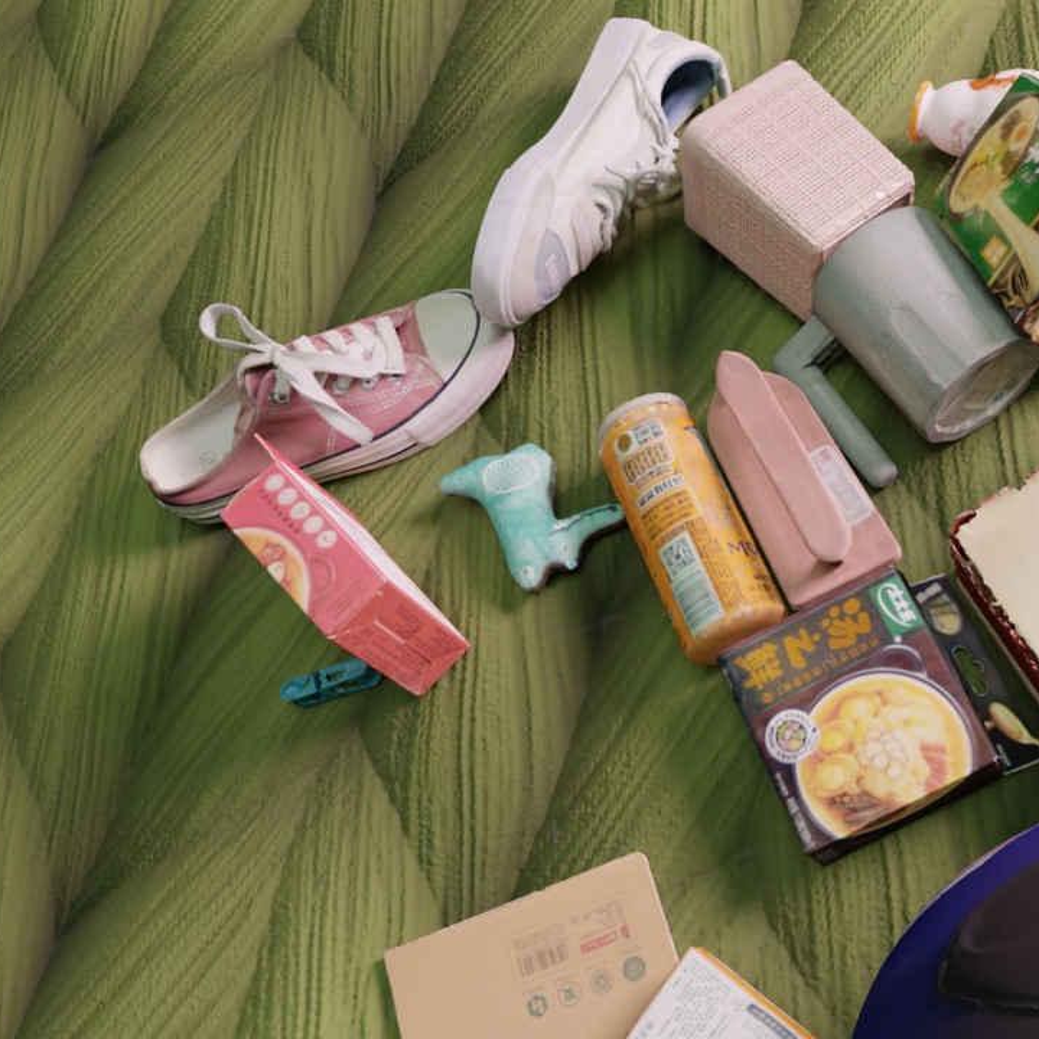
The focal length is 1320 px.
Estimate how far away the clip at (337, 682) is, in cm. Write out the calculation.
Opposite edges: (282, 698), (375, 669)
Physical span across the view ≈ 5.5 cm
Span in pixels = √((375 − 282)² + (698 − 669)²) = 97 px
Distance = focal length × physical span ÷ span in pixels = 1320 × 5.5 ÷ 97 = 74.8 cm
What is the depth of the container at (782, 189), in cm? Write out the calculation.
Opposite edges: (701, 113), (845, 239)
Physical span across the view ≈ 11.0 cm
Span in pixels = √((845 − 701)² + (239 − 113)²) = 191 px
Distance = focal length × physical span ÷ span in pixels = 1320 × 11.0 ÷ 191 = 76.0 cm
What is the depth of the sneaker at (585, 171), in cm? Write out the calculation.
Opposite edges: (684, 36), (491, 321)
Physical span across the view ≈ 20.9 cm
Span in pixels = √((684 − 491)² + (321 − 36)²) = 344 px
Distance = focal length × physical span ÷ span in pixels = 1320 × 20.9 ÷ 344 = 80.2 cm
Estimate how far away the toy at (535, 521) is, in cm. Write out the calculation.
Opposite edges: (480, 457), (573, 570)
Physical span across the view ≈ 8.4 cm
Span in pixels = √((573 − 480)² + (570 − 457)²) = 146 px
Distance = focal length × physical span ÷ span in pixels = 1320 × 8.4 ÷ 146 = 75.9 cm
